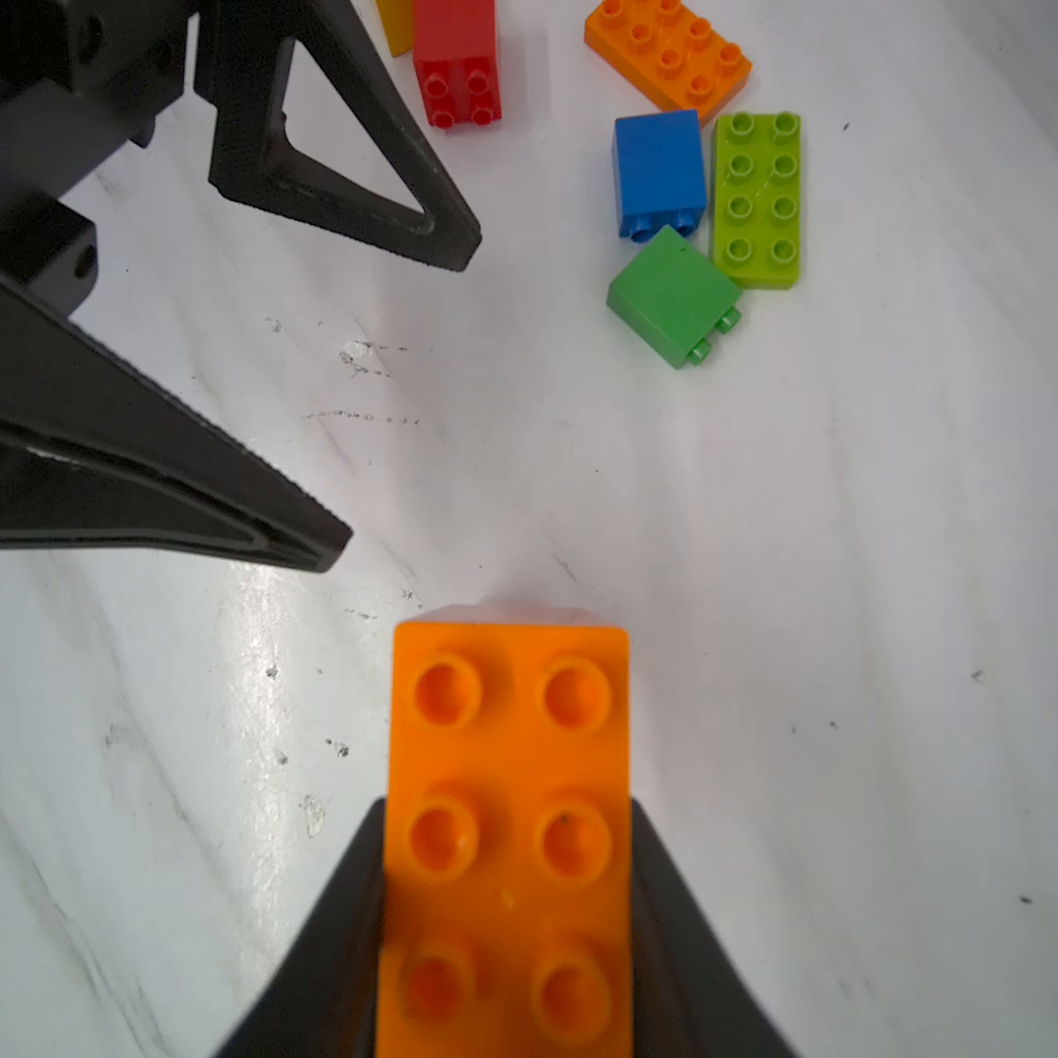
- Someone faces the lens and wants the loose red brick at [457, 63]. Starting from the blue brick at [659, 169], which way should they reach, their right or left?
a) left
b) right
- b
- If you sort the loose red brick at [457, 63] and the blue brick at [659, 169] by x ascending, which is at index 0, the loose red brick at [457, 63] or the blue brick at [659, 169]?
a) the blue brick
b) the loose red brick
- b
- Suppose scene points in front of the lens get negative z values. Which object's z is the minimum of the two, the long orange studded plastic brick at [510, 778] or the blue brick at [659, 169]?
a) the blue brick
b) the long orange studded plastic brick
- a
